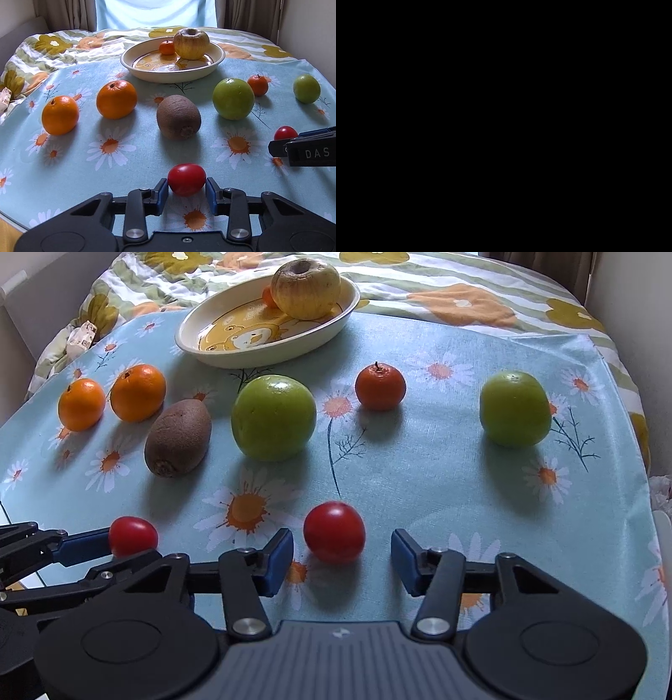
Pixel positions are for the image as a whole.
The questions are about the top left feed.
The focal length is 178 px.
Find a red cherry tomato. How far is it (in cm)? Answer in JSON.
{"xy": [186, 179], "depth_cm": 14.0}
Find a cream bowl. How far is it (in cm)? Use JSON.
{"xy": [171, 72], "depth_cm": 24.3}
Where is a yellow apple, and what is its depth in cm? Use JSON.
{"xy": [191, 43], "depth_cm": 29.1}
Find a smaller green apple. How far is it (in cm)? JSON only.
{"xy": [306, 88], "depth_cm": 24.0}
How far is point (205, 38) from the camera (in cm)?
29.8
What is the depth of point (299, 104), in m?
0.26
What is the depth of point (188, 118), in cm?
18.6
